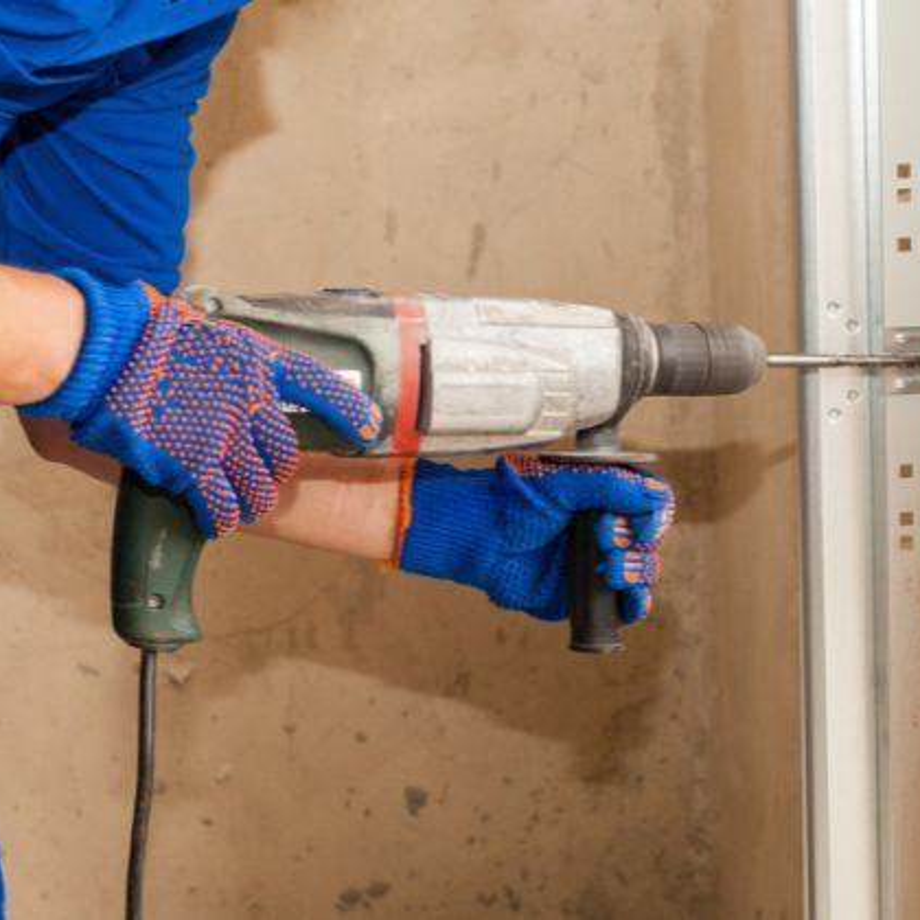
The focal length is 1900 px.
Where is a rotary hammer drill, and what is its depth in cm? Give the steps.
Pixel: (443, 412)
Endpoints: (119, 513), (745, 329)
Size in pixels = √((745 - 119)² + (513 - 329)²) = 652 px
Physical size ≈ 37.8 cm
Distance from the camera = focal length × physical size / size in pixels = 1900 × 37.8 / 652 = 110.2 cm
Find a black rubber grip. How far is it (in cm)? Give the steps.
Pixel: (590, 594)
Endpoints: (581, 511), (599, 653)
Size in pixels = √((599 - 581)² + (653 - 511)²) = 143 px
Physical size ≈ 9.1 cm
Distance from the camera = focal length × physical size / size in pixels = 1900 × 9.1 / 143 = 120.9 cm
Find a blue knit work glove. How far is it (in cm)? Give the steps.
Pixel: (196, 401)
Endpoints: (77, 358), (366, 445)
Size in pixels = √((366 - 77)² + (445 - 358)²) = 302 px
Physical size ≈ 16.2 cm
Distance from the camera = focal length × physical size / size in pixels = 1900 × 16.2 / 302 = 101.9 cm
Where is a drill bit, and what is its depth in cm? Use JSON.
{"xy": [861, 360], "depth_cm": 117.8}
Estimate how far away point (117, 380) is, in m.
1.00
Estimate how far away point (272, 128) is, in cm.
167.6
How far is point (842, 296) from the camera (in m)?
1.19
